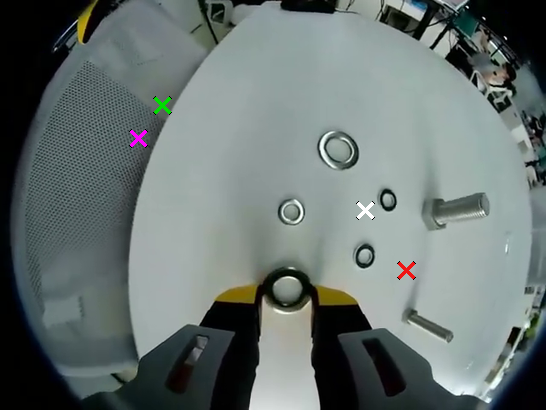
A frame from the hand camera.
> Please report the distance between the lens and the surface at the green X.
Approx. 15.1 cm
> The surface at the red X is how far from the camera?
Approx. 12.2 cm
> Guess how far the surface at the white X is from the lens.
Approx. 13.0 cm
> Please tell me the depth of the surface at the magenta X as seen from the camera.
Approx. 14.1 cm
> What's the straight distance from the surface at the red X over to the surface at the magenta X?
Approx. 29.6 cm
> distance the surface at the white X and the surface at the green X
Approx. 23.6 cm
